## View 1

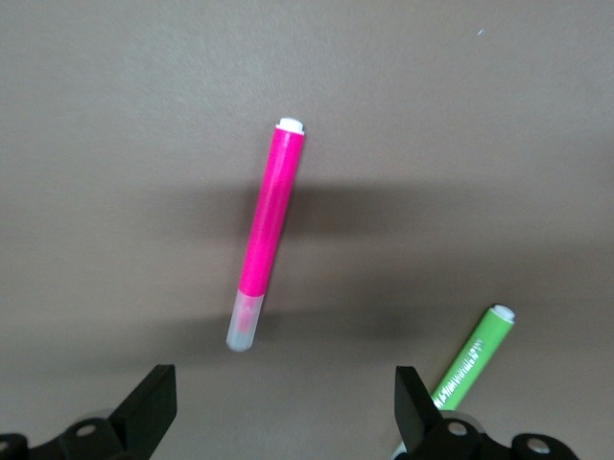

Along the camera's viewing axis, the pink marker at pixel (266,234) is 19 cm out.
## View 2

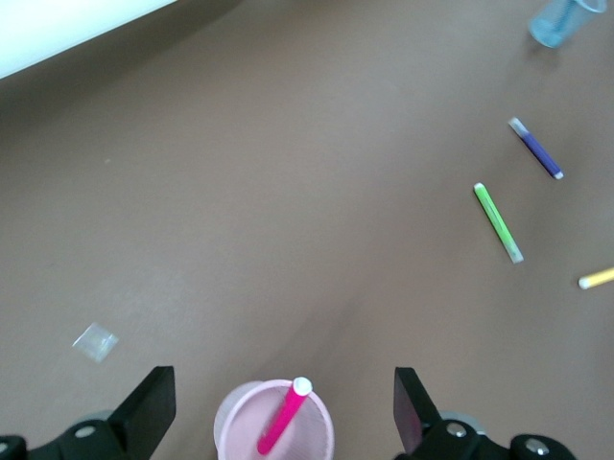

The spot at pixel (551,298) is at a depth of 55 cm.
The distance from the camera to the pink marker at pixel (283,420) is 30 cm.
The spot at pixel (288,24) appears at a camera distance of 58 cm.
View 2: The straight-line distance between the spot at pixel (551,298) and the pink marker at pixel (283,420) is 46 cm.
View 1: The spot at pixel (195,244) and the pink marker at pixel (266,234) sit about 4 cm from each other.
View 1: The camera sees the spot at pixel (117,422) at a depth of 11 cm.
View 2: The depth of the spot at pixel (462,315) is 49 cm.
